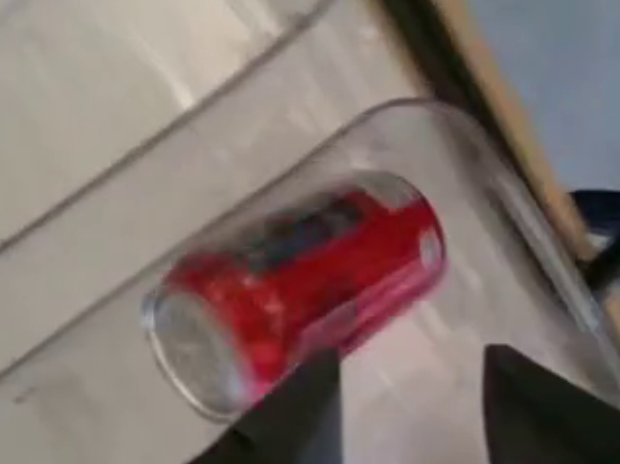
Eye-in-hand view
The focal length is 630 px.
From where the picture was taken, the surface at column 12, row 191 is about 12.9 in away.
Comparing the surface at column 68, row 342 with the surface at column 290, row 406, the object at greater depth is the surface at column 68, row 342.
The range from the camera to the surface at column 479, row 224 is 13.4 in.
Taking depth into account, the surface at column 372, row 150 and the surface at column 549, row 245 are 4.3 in apart.
Measured point to point, the surface at column 68, row 342 and the surface at column 179, row 84 are 5.7 in apart.
